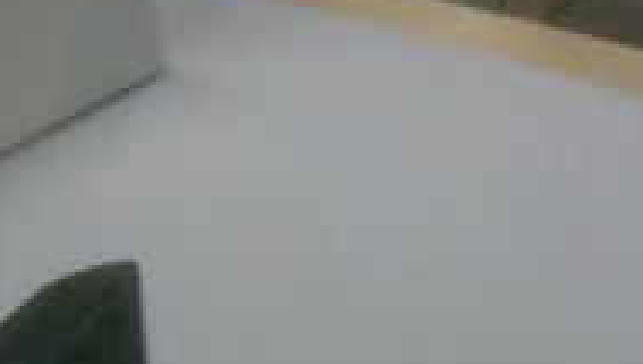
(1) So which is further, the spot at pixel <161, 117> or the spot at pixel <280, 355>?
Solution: the spot at pixel <161, 117>
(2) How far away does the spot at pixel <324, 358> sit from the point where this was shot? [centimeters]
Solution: 26.6 cm
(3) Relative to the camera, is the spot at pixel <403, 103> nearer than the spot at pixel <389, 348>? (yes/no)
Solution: no
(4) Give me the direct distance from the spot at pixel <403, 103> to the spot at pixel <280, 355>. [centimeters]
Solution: 18.7 cm
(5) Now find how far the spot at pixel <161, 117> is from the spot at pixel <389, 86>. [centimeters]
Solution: 12.8 cm
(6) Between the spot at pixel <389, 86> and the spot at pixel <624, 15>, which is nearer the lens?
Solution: the spot at pixel <389, 86>
